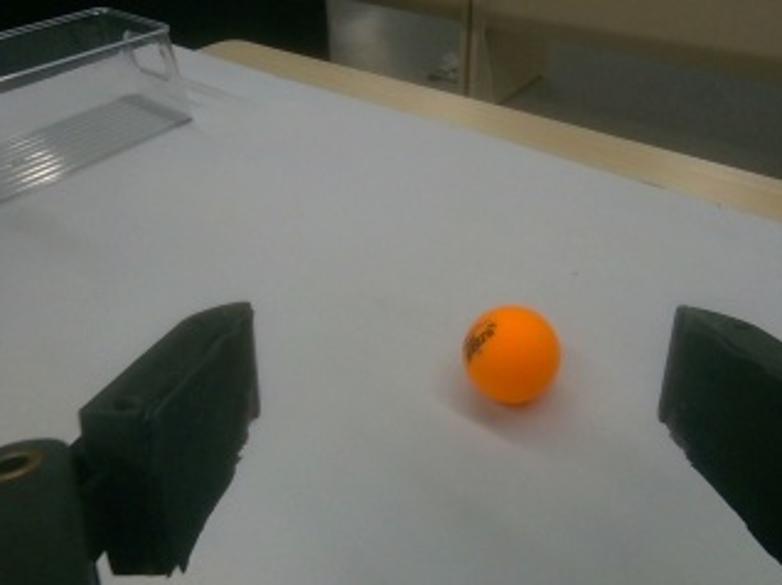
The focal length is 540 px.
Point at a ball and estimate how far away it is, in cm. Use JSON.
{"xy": [512, 355], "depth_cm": 21.0}
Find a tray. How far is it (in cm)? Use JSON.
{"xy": [25, 109], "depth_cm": 35.0}
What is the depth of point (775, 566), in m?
0.185
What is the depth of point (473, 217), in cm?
34.0
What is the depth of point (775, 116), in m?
1.925
